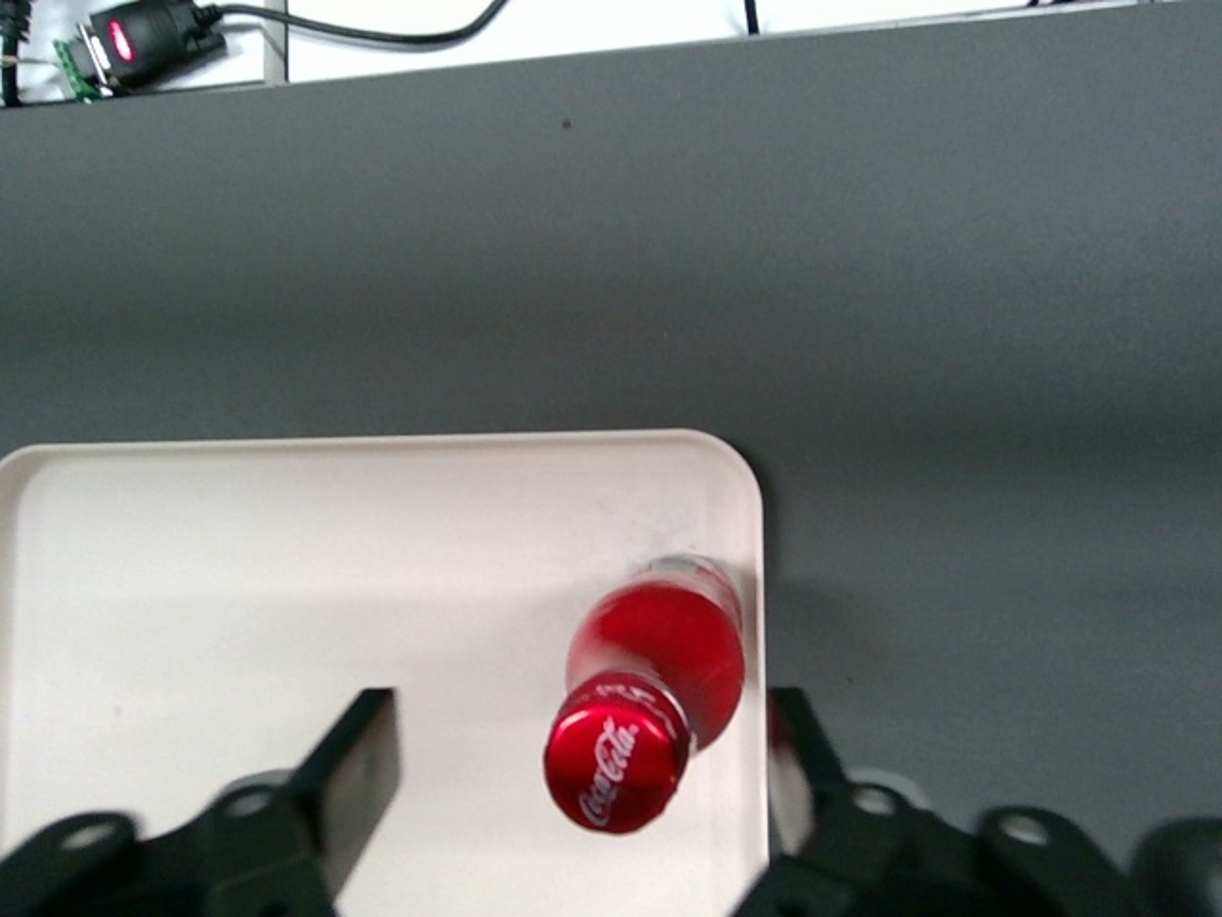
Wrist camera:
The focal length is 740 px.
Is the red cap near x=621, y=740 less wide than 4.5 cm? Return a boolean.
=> True
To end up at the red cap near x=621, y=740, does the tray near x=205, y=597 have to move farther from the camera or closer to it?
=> Closer
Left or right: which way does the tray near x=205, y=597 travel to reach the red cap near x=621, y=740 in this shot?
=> Right
